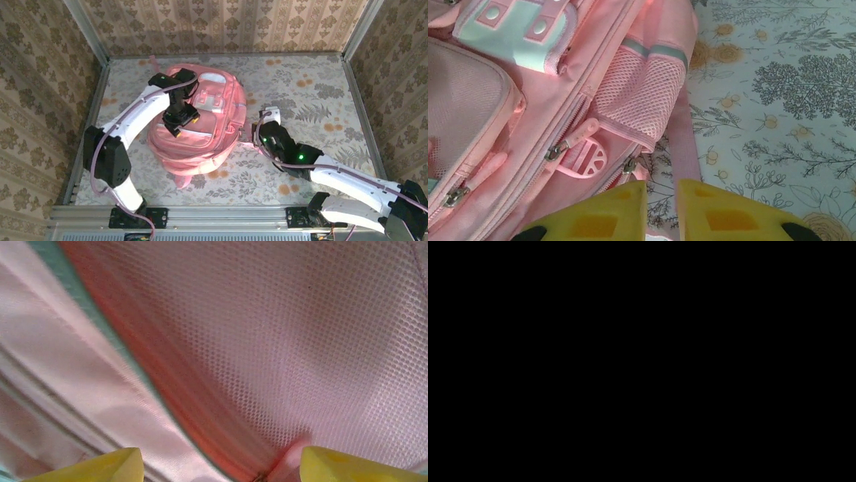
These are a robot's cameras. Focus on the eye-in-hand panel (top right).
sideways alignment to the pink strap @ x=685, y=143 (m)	right by 0.03
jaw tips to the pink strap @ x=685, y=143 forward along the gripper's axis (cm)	16
